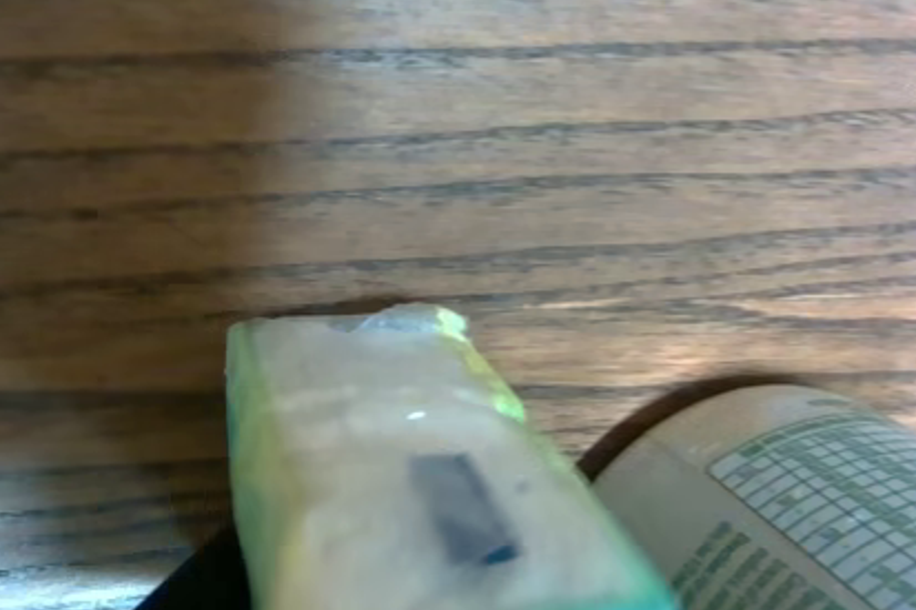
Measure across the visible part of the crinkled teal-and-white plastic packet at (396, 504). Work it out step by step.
Actual span ≈ 3.7 cm
Endpoints: (236, 504), (597, 504)
Span in pixels = 597 - 236 = 361 px
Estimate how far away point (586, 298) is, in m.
0.097
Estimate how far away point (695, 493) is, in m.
0.093
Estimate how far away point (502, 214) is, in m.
0.089
